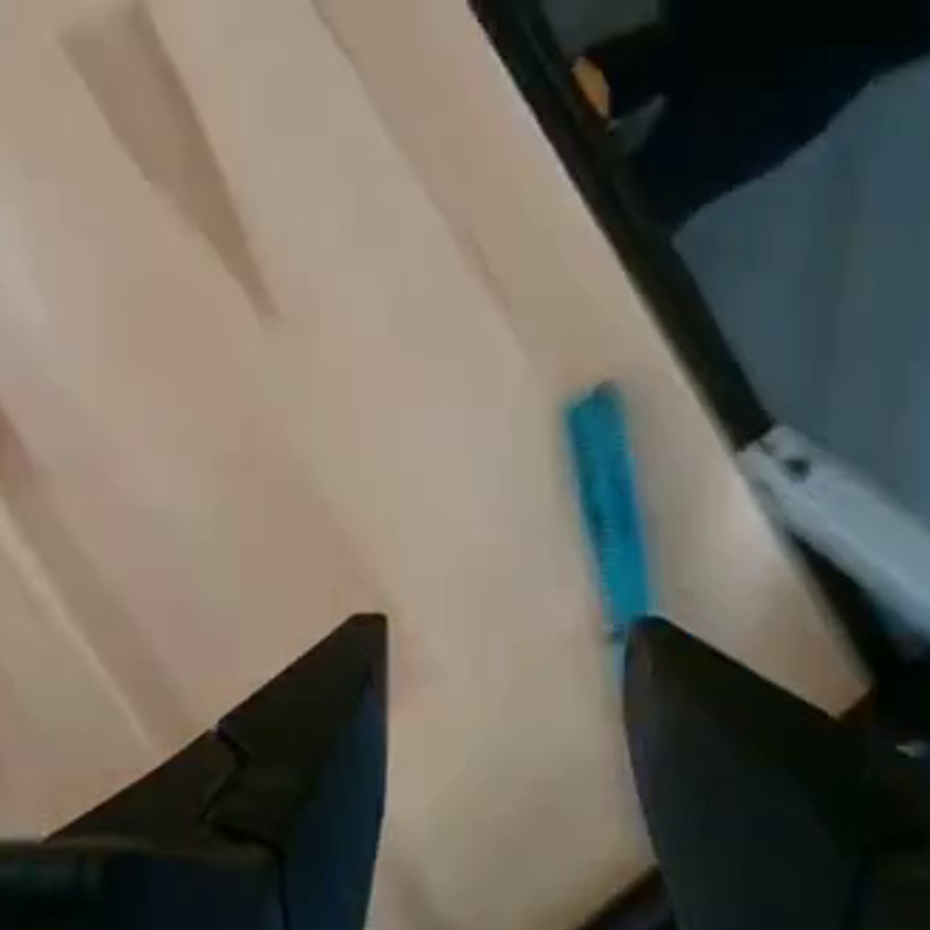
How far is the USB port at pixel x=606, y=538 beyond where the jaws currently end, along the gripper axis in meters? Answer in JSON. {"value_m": 0.205}
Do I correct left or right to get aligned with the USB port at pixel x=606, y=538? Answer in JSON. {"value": "right"}
